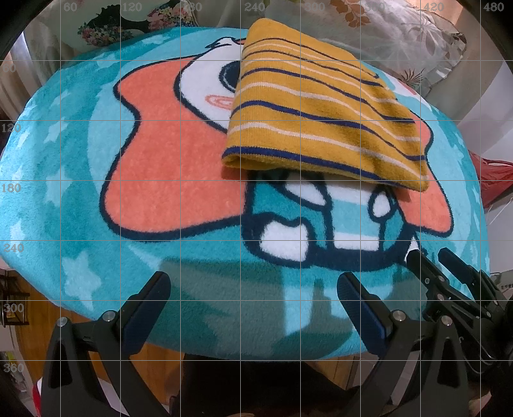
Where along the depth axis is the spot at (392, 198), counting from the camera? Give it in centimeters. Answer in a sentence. In this image, the depth of the spot at (392, 198) is roughly 17.8 centimeters.
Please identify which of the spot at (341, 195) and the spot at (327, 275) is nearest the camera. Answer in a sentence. Of the spot at (341, 195) and the spot at (327, 275), the lower depth value goes to the spot at (327, 275).
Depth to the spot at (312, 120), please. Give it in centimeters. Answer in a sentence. The camera sees the spot at (312, 120) at a depth of 14.3 centimeters.
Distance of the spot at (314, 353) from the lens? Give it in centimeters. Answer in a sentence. Seen from the camera, the spot at (314, 353) lies at a depth of 12.5 centimeters.
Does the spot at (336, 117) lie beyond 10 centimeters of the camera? yes
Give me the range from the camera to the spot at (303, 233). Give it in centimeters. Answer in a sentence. From where the picture was taken, the spot at (303, 233) is about 15.3 centimeters away.
